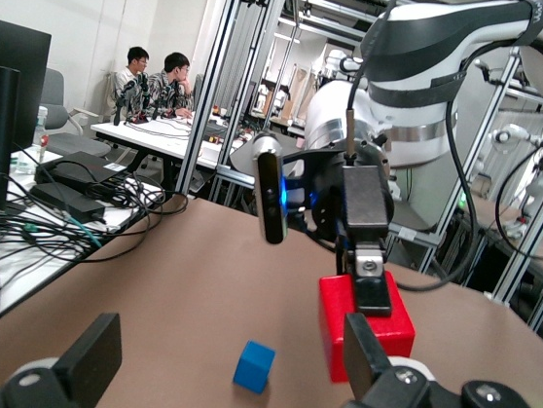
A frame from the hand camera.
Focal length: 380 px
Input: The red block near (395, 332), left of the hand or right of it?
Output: right
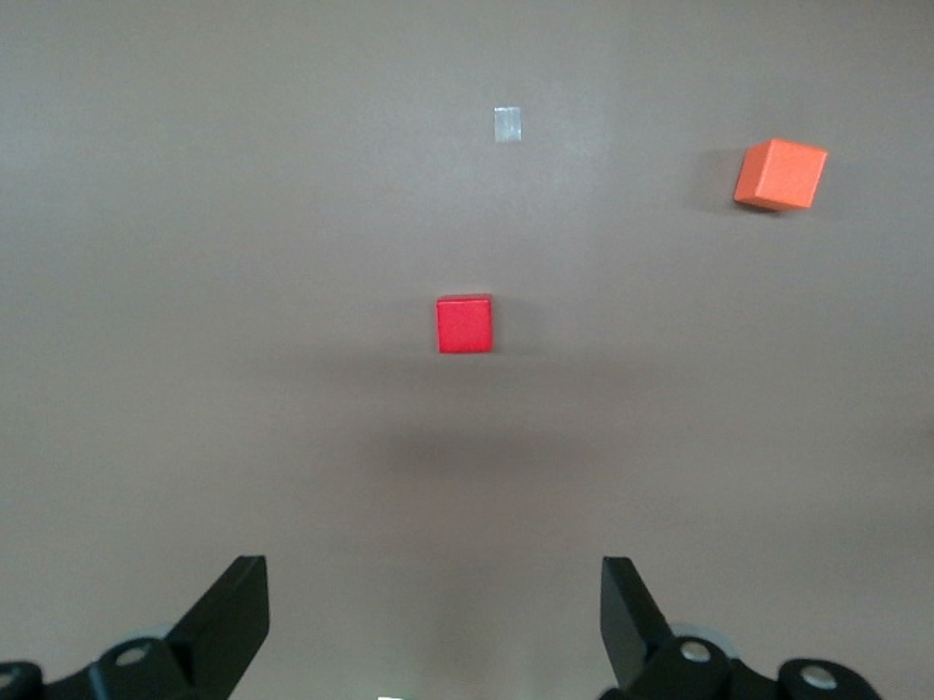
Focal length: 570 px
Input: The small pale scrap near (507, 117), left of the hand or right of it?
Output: right
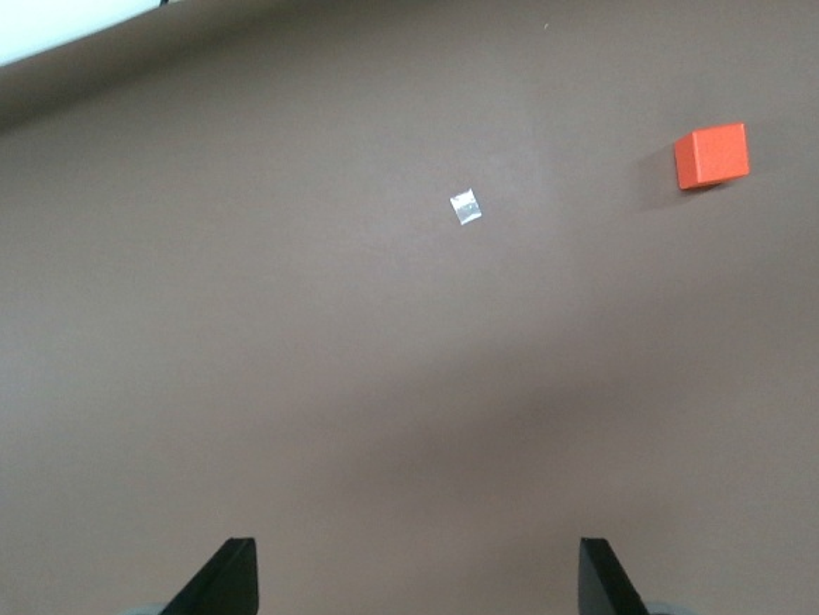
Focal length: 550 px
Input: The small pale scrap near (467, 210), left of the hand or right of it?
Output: right
